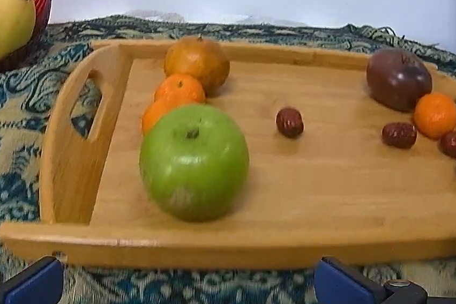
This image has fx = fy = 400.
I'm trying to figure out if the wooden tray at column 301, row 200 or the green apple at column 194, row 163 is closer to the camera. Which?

It's the green apple.

